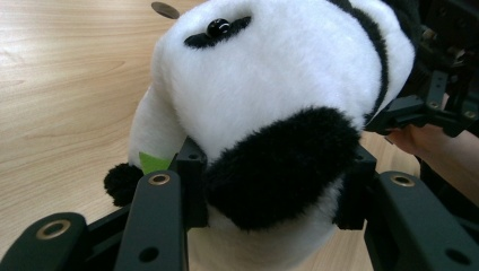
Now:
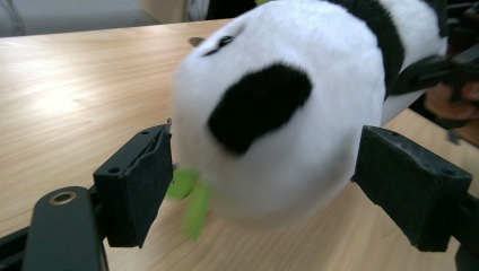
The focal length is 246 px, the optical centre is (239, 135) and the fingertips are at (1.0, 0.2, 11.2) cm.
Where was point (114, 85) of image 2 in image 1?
[56, 42]
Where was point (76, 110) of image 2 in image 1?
[3, 65]
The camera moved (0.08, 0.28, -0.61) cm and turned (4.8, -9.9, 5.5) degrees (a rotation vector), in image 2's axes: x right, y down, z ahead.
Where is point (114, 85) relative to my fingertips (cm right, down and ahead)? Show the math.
Same point in image 1: (56, 42)
Lens distortion: small
Corrected for the turn = (56, 42) rotated by (-4.8, 9.9, -5.5) degrees = (112, 87)
Disparity in x = 112 − 114 = -2 px, too small to triangulate
Depth by eye ≈ 29.6 cm
Right of the camera ≈ -15.2 cm
Down from the camera ≈ -6.1 cm
From the fingertips = (right, down, depth) − fingertips = (-15.2, -6.1, 29.6) − (1.0, 0.2, 11.2) = (-16.2, -6.3, 18.4) cm
Would closing now pinch that exact spot? no
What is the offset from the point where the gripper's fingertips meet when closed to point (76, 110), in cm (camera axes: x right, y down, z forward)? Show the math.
Same point in image 1: (3, 65)
Lens distortion: small
Corrected for the turn = (3, 65) rotated by (-4.8, 9.9, -5.5) degrees = (73, 112)
Disparity in x = 73 − 76 = -3 px, too small to triangulate
Depth by eye ≈ 25.2 cm
Right of the camera ≈ -16.9 cm
Down from the camera ≈ -2.6 cm
From the fingertips = (right, down, depth) − fingertips = (-16.9, -2.6, 25.2) − (1.0, 0.2, 11.2) = (-17.9, -2.8, 14.0) cm
Would closing now pinch that exact spot? no
